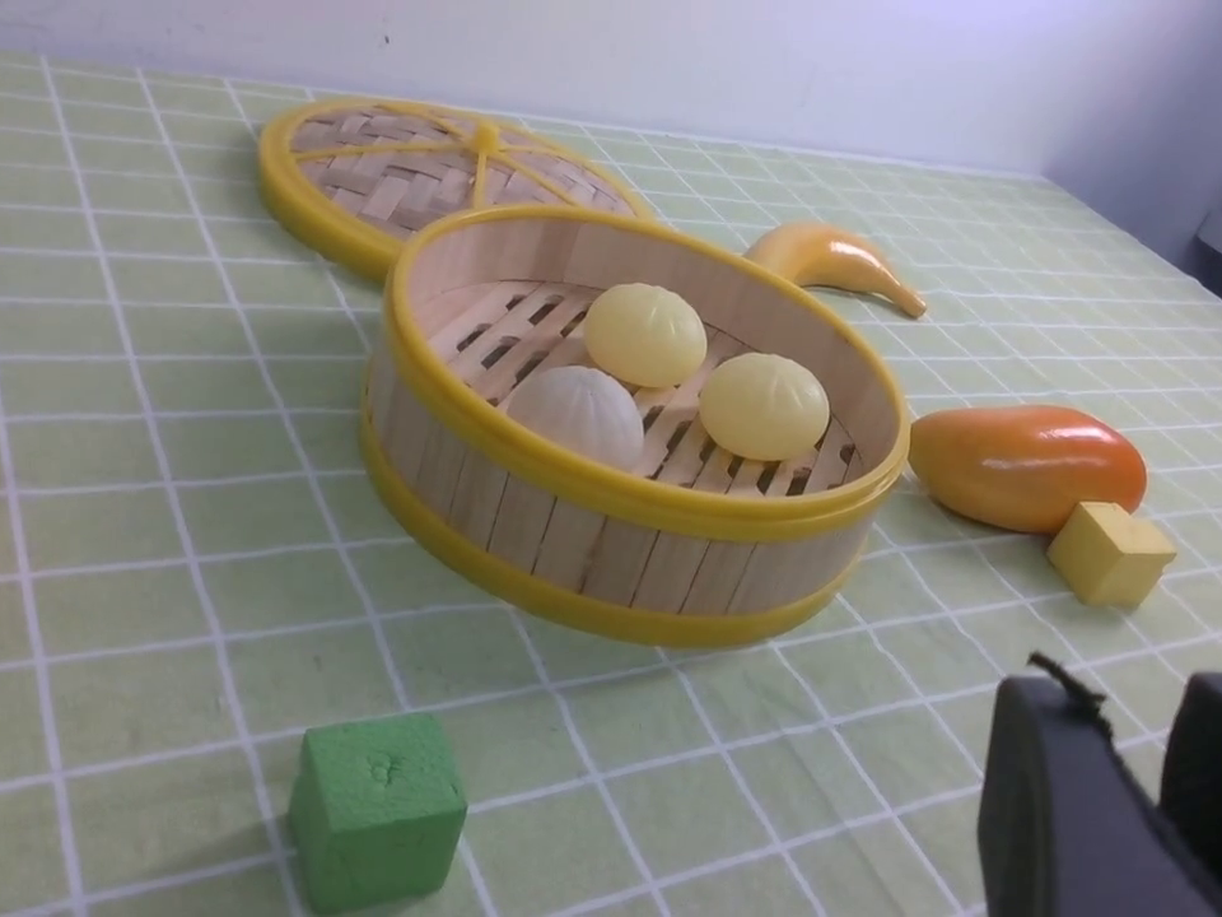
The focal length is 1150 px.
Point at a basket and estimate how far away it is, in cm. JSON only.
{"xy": [685, 552], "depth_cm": 38.5}
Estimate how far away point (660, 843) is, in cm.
33.9
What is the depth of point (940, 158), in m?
1.134
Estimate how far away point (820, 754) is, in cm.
38.9
